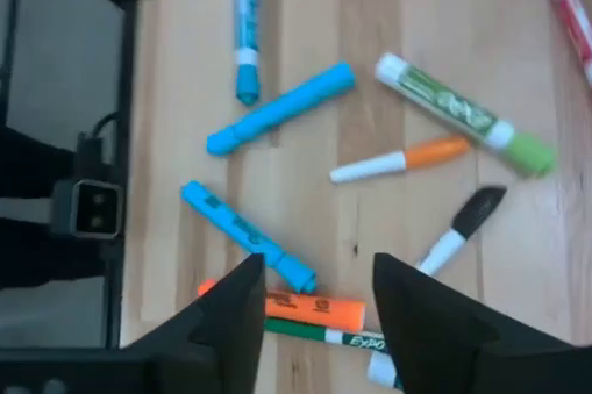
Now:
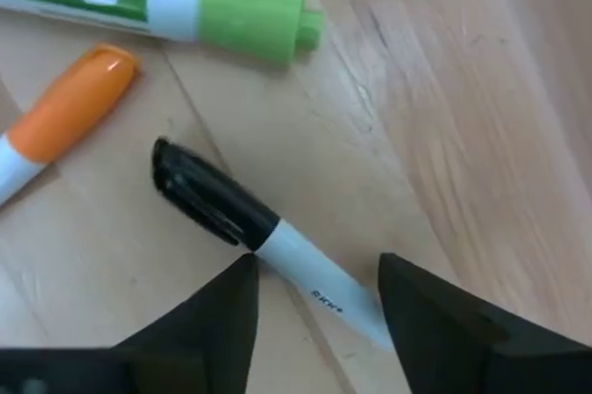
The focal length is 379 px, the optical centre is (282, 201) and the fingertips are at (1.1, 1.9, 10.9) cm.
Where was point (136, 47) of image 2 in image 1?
[468, 142]
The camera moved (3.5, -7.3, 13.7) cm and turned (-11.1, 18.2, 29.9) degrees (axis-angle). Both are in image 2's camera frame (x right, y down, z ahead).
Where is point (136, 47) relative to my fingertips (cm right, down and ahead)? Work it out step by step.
In image 1: (468, 142)
Lens distortion: small
Without the rotation = (468, 142) rotated by (11.1, -18.2, -29.9) degrees = (277, 19)
Shift in x = 277 - 136 = 141 px
Pixels from centre = 277 - 282 = -5 px
Depth = (focal length · move right - pixels from centre · move ahead) / shift = (379 · 3.5 - (-5) · 13.7) / 141 = (1326.5 - (-68.5)) / 141 = 1395 / 141 = 9.9 cm
Right of the camera = (x - centre x) · depth / focal length = (136 - 282) · 9.9 / 379 = -3.8 cm
Down from the camera = (y - centre y) · depth / focal length = (47 - 201) · 9.9 / 379 = -4.0 cm
From the fingertips = (right, down, depth) - fingertips = (-3.8, -4.0, 9.9) - (1.1, 1.9, 10.9) = (-4.9, -5.9, -1.0) cm
Would the fingertips close on that exact spot? no
